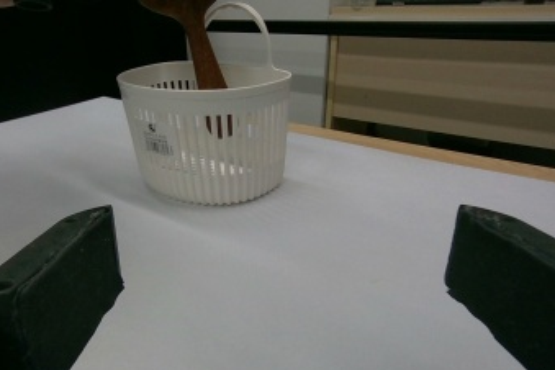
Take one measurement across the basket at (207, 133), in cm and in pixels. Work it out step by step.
Physical span ~ 13.6 cm
Opposite edges: (130, 127), (288, 89)
Apparent span = sqrt((288 - 130)**2 + (127 - 89)**2) = 163 px
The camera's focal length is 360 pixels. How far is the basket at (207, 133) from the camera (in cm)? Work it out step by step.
Depth = focal length * physical span / apparent span = 360 * 13.6 / 163 = 30.0 cm
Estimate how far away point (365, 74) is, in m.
1.39
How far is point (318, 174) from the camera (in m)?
0.37
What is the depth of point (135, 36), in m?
1.23
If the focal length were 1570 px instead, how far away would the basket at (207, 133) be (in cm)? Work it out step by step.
Depth = focal length * physical span / apparent span = 1570 * 13.6 / 163 = 131.0 cm
